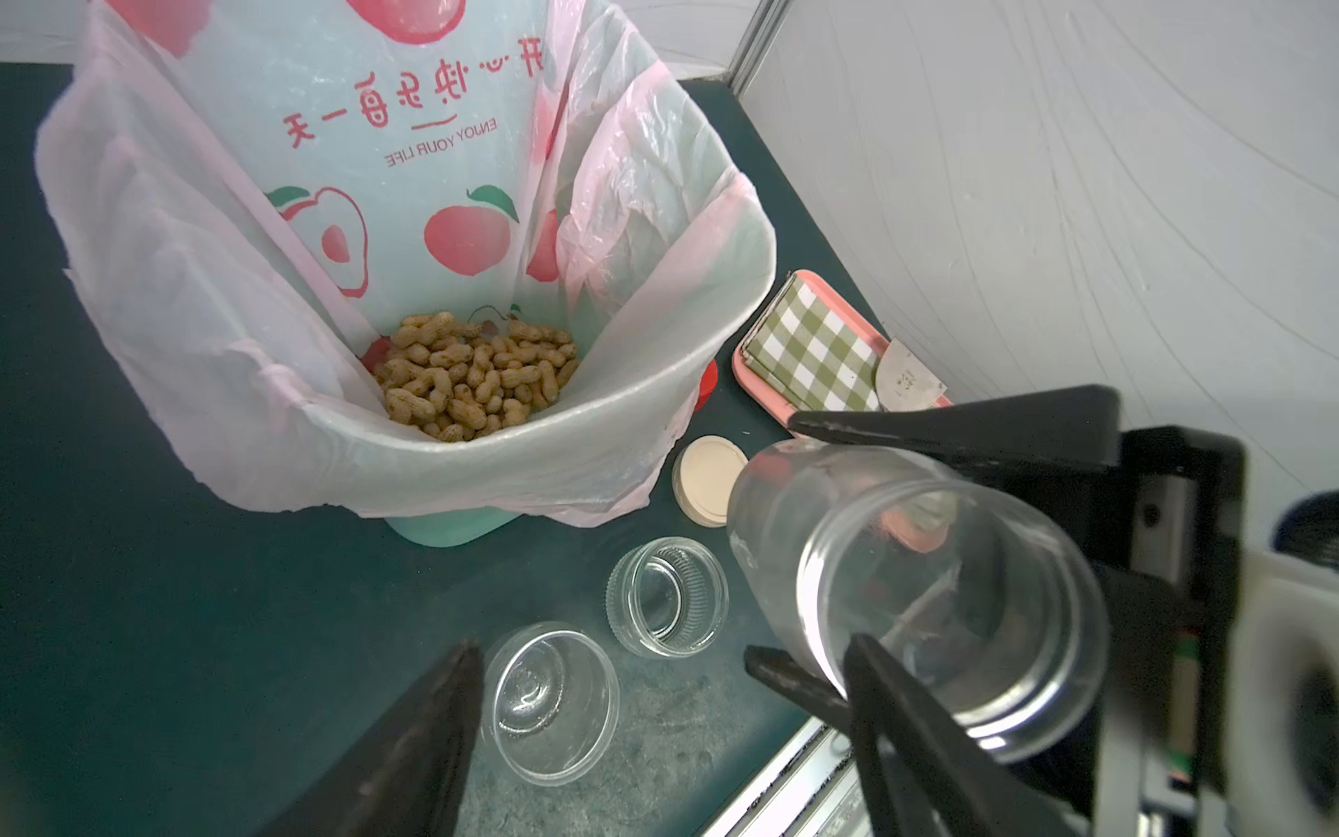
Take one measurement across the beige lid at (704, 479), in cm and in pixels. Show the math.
Physical span ~ 8.1 cm
Edges: (691, 519), (720, 436)
Span in pixels = sqrt((720 - 691)**2 + (519 - 436)**2) = 88 px
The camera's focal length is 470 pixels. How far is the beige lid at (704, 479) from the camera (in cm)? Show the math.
Depth = focal length * physical span / span in pixels = 470 * 8.1 / 88 = 43.3 cm
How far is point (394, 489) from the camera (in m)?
0.159
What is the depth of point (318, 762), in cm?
28.3
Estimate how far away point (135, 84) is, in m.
0.144
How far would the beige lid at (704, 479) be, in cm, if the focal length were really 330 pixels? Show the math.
Depth = focal length * physical span / span in pixels = 330 * 8.1 / 88 = 30.4 cm
